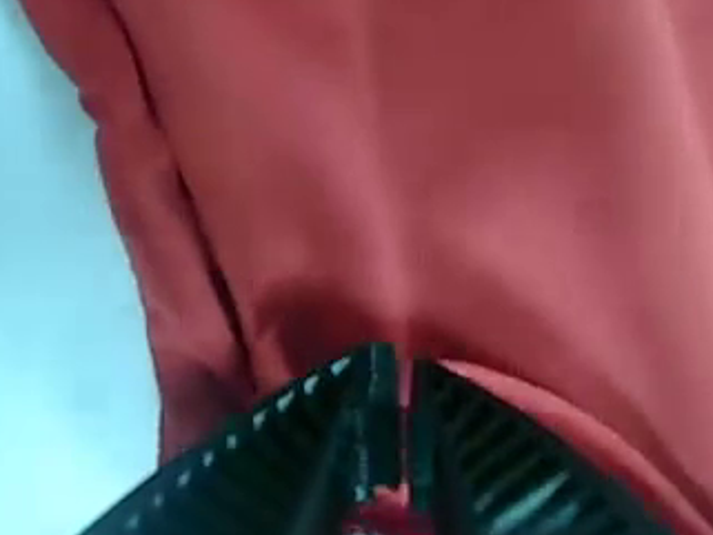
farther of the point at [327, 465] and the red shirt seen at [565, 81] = red shirt seen at [565, 81]
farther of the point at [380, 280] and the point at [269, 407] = point at [380, 280]
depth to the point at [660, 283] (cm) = 14.6
